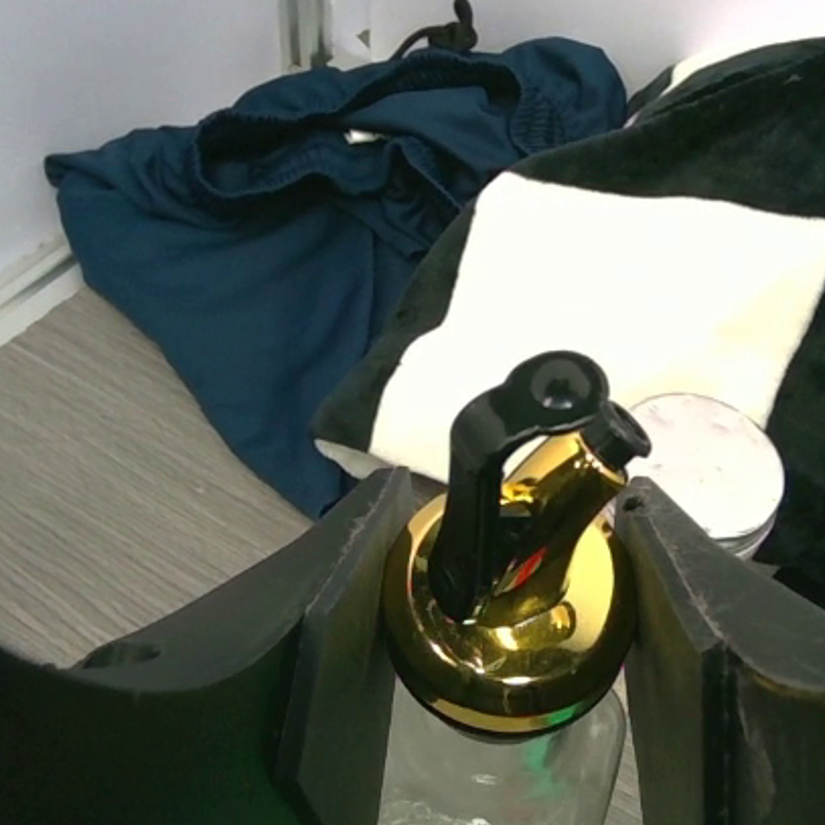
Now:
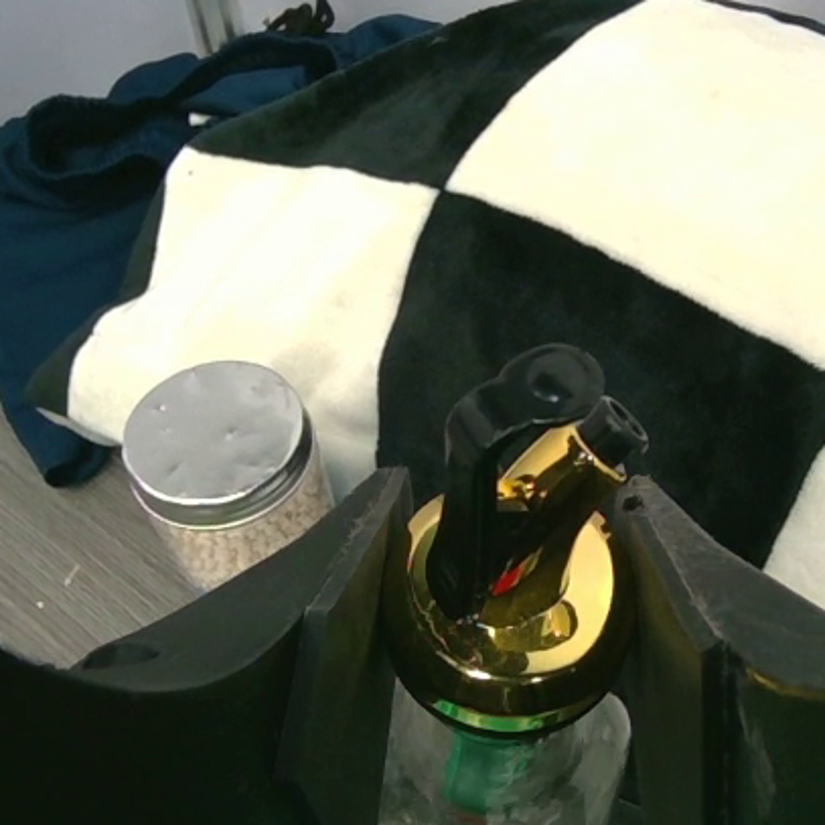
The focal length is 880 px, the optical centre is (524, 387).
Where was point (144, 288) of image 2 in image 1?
[442, 316]
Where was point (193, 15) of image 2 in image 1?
[286, 25]
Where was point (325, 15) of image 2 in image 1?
[471, 34]
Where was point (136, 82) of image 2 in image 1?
[280, 96]
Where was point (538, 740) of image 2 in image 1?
moved
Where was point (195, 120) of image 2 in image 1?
[357, 138]
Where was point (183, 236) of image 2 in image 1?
[503, 263]
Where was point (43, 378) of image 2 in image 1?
[337, 410]
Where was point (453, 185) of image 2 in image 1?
out of view
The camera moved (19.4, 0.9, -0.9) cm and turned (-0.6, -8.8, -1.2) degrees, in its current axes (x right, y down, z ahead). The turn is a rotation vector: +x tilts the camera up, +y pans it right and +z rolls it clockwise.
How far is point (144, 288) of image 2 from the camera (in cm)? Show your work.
In image 1: (442, 316)
Lens distortion: small
Corrected for the turn = (442, 316) rotated by (0.6, 8.8, 1.2) degrees = (579, 307)
Parallax in x = 579 - 144 = 435 px
Pixels from centre = 579 - 524 = 55 px
Depth = (focal length * move right - pixels from centre * move ahead) / parallax = (880 * 19.4 - 55 * (-0.9)) / 435 = (17072 - (-49.5)) / 435 = 17121.5 / 435 = 39.4 cm
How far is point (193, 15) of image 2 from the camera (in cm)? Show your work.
In image 1: (286, 25)
Lens distortion: small
Corrected for the turn = (286, 25) rotated by (0.6, 8.8, 1.2) degrees = (433, 21)
Parallax in x = 433 - 193 = 240 px
Pixels from centre = 433 - 524 = -91 px
Depth = (focal length * move right - pixels from centre * move ahead) / parallax = (880 * 19.4 - (-91) * (-0.9)) / 240 = (17072 - 81.9) / 240 = 16990.1 / 240 = 70.8 cm
